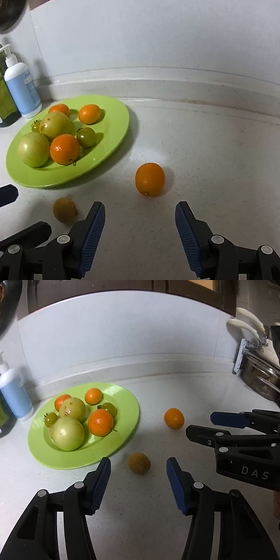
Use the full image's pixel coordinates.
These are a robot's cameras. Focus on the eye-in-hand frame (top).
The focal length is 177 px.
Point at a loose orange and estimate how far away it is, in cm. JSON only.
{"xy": [149, 179], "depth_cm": 17.1}
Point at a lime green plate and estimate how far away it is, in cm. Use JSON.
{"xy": [114, 115], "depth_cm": 27.3}
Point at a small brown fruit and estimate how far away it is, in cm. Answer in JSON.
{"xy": [64, 209], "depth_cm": 16.1}
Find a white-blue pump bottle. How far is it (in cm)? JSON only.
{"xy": [21, 87], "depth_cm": 29.4}
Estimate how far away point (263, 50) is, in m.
0.200
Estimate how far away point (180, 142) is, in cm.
23.9
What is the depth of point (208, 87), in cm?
27.6
